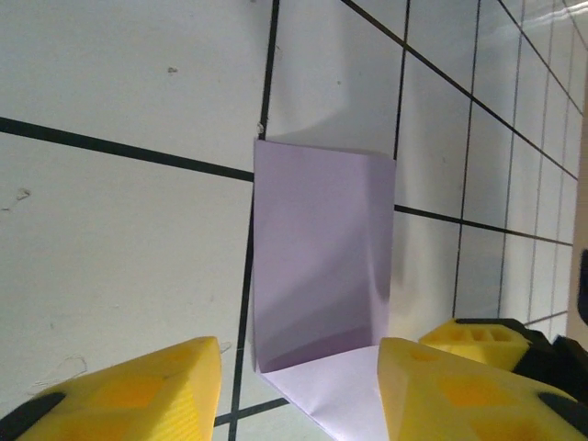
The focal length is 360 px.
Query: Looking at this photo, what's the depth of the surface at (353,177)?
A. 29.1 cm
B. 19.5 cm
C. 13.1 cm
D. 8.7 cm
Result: B
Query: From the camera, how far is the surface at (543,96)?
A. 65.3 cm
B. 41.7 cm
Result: B
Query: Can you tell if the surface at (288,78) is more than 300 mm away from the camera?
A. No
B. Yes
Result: A
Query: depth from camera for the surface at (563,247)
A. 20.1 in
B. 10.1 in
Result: A
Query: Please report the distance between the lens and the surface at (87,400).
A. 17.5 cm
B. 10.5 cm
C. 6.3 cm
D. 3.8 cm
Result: C
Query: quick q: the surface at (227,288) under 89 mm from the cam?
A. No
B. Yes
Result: A
